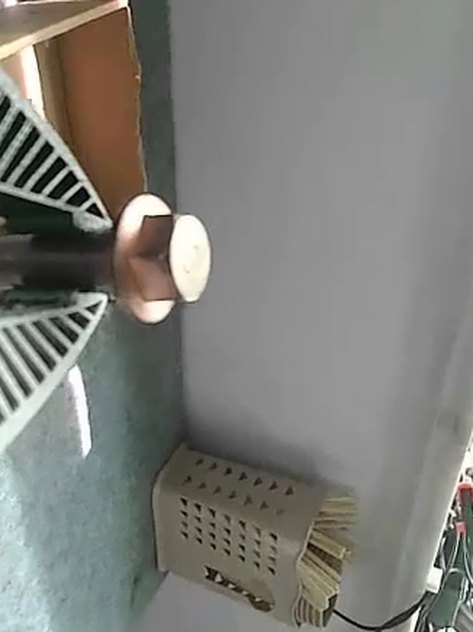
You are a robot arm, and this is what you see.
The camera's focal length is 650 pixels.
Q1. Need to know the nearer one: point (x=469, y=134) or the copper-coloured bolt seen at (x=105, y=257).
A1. Looks like the copper-coloured bolt seen at (x=105, y=257).

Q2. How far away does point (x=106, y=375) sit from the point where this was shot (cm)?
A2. Point (x=106, y=375) sits about 51.0 cm away.

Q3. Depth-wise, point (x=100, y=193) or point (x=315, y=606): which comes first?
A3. That would be point (x=100, y=193).

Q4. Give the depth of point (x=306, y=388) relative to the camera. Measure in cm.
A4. About 60.9 cm.

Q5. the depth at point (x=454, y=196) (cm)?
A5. Its depth is about 46.1 cm.

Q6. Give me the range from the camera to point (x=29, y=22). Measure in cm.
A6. Looks like 28.5 cm.

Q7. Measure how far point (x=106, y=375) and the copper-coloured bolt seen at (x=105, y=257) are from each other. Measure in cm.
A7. Roughly 40.7 cm.

